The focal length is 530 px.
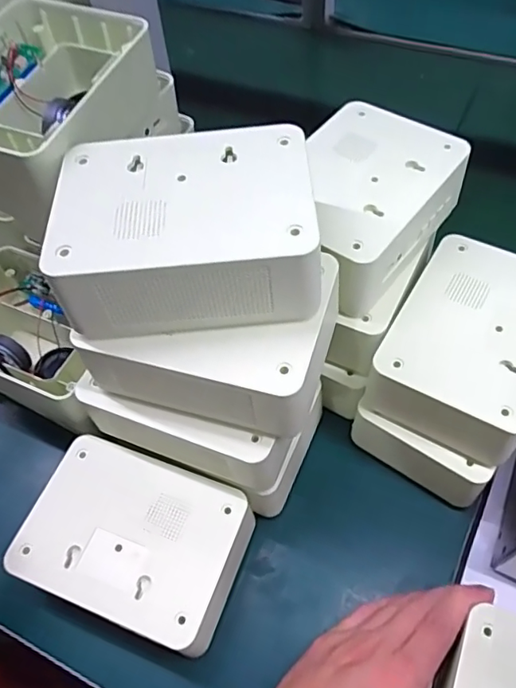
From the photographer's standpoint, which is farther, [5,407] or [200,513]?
[5,407]

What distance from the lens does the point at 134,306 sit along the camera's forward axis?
28.0cm

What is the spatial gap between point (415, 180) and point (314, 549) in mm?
274

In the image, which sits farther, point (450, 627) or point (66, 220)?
point (450, 627)

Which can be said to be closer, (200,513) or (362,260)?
(362,260)

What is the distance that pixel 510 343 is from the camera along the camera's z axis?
0.35 meters

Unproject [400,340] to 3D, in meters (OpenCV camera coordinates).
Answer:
(0.096, -0.002, 0.357)

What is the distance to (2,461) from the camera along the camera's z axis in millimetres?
455

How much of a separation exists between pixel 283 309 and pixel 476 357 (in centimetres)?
14.5

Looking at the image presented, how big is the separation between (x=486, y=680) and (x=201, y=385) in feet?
0.76

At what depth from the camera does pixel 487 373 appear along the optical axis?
340 mm

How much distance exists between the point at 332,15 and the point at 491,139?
1.056 ft

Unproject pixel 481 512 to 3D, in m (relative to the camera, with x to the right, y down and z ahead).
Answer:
(0.167, 0.126, 0.396)

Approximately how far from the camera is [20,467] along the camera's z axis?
1.517 ft

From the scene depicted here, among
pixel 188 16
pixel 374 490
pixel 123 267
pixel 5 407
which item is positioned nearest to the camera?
pixel 123 267

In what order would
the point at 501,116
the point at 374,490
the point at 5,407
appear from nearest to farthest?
the point at 374,490, the point at 5,407, the point at 501,116

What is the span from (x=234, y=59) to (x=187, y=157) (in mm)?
636

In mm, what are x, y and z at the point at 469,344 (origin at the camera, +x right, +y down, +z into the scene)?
(140, 0, 352)

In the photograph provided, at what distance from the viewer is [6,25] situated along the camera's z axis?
14.31 inches

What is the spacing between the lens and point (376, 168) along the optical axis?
36.5 cm

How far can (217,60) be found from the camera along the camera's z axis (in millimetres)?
832

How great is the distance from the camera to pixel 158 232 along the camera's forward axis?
0.884ft

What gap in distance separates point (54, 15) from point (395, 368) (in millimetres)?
340
